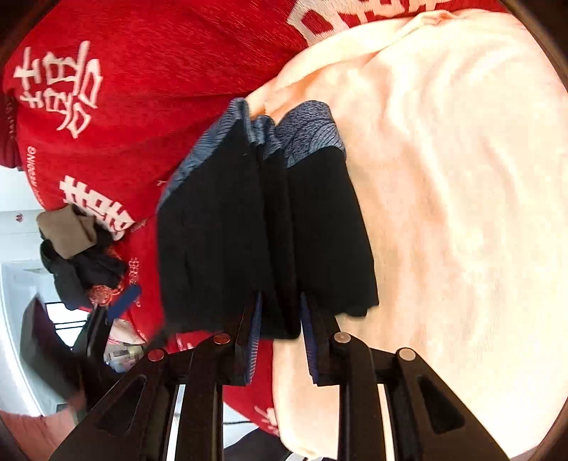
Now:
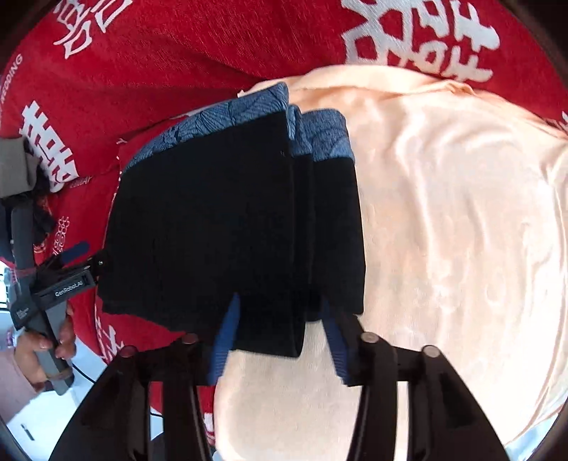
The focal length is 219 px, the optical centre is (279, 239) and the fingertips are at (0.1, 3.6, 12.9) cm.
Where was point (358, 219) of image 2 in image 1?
[352, 207]
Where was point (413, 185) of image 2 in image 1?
[418, 147]
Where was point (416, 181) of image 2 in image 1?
[421, 140]
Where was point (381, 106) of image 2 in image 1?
[365, 71]
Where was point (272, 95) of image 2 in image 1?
[229, 113]
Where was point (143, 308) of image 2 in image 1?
[195, 323]
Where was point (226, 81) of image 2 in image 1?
[218, 108]
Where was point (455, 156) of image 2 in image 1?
[458, 96]
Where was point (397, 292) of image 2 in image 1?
[420, 276]
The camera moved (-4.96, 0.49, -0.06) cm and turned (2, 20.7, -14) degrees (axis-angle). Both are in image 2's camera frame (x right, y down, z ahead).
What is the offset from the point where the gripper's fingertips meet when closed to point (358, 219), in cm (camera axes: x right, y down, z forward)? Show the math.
Match in image 1: (352, 207)
Lens distortion: small
Corrected for the turn = (352, 207) rotated by (-2, -20.7, 14) degrees = (275, 224)
Disparity in x = 275 - 358 = -83 px
Pixels from centre = 275 - 279 = -4 px
Depth = (focal length × move right - pixels from centre × move ahead) / disparity = (219 × (-4.96) - (-4) × (-0.06)) / (-83) = (-1086.24 - 0.24) / (-83) = -1086.48 / (-83) = 13.1 cm
Right of the camera ≈ 5.0 cm
Down from the camera ≈ -1.3 cm
From the fingertips = (right, down, depth) - fingertips = (5.0, -1.3, 13.1) - (0.1, 3.6, 12.9) = (4.9, -4.9, 0.2) cm
Between the fingers? no
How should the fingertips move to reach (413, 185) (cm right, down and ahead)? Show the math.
Match in image 1: (418, 147)
Lens distortion: large, but it has little effect on this depth
Corrected for the turn = (418, 147) rotated by (-2, -20.7, 14) degrees = (338, 190)
Disparity in x = 338 - 413 = -75 px
Pixels from centre = 338 - 279 = 59 px
Depth = (focal length × move right - pixels from centre × move ahead) / disparity = (219 × (-4.96) - 59 × (-0.06)) / (-75) = (-1086.24 - (-3.54)) / (-75) = -1082.7 / (-75) = 14.4 cm
Right of the camera ≈ 10.5 cm
Down from the camera ≈ -4.3 cm
From the fingertips = (right, down, depth) - fingertips = (10.5, -4.3, 14.4) - (0.1, 3.6, 12.9) = (10.4, -7.9, 1.5) cm
Between the fingers? no
